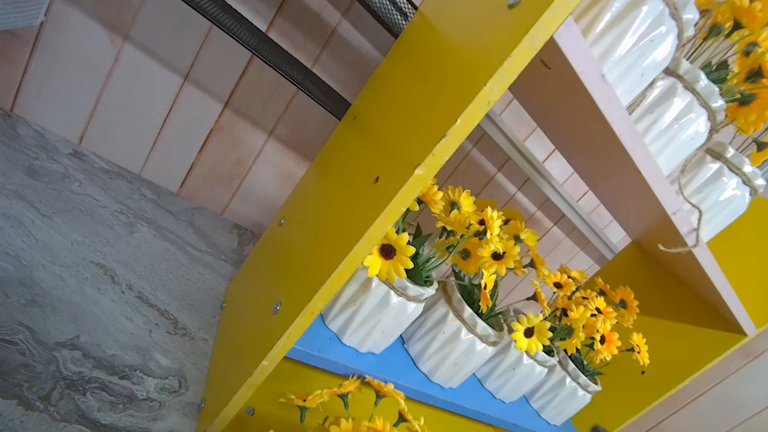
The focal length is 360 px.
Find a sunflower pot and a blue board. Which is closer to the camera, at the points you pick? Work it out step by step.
Sunflower pot: pixel (451, 342), depth ≈ 34.9 cm
Blue board: pixel (319, 348), depth ≈ 28.9 cm
Comparison: 28.9 < 34.9
Closer to the camera: blue board
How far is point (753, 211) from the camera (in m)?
0.495
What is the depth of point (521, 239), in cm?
38.1
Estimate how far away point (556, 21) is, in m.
0.185
